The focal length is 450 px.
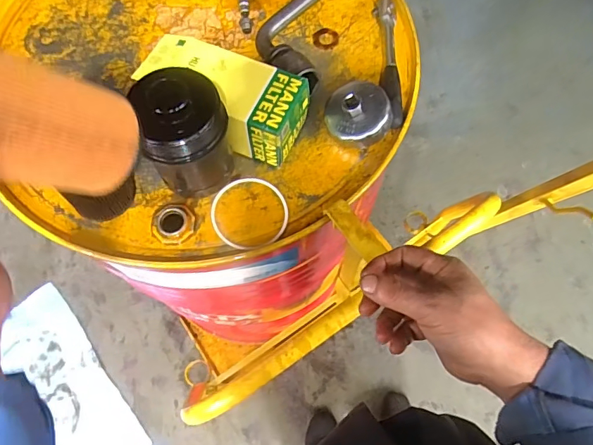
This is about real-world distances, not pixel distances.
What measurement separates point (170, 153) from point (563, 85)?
1.360m

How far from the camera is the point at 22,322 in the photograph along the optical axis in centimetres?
135.5

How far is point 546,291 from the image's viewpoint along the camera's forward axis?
1357 millimetres

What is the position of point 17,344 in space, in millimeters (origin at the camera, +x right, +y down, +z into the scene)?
(-818, 358, 1324)

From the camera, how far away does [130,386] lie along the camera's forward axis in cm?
131.7

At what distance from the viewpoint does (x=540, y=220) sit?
1.396 meters

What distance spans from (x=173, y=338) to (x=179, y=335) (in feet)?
0.067

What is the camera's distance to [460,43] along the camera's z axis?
1.537 m

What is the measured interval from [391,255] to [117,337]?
1.205 meters

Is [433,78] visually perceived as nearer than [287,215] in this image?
No

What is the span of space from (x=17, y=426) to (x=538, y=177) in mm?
1519

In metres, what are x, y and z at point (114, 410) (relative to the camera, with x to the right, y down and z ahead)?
(-0.522, 0.538, 1.295)

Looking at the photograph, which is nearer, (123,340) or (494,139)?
(123,340)

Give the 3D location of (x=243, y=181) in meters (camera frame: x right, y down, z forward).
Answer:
(-0.062, -0.048, 0.529)

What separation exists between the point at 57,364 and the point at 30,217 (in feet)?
3.333

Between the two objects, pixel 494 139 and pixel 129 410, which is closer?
pixel 129 410

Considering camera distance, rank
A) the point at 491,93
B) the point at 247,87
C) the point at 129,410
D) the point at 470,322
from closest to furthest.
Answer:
the point at 470,322
the point at 247,87
the point at 129,410
the point at 491,93

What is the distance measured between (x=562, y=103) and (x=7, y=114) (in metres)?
1.523

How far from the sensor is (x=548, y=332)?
1.330m

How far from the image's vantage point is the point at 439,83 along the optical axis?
156.1cm

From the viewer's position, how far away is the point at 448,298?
1.087 ft

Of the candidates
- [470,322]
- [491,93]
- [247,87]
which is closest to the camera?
[470,322]

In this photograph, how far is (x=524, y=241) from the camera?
1.381m
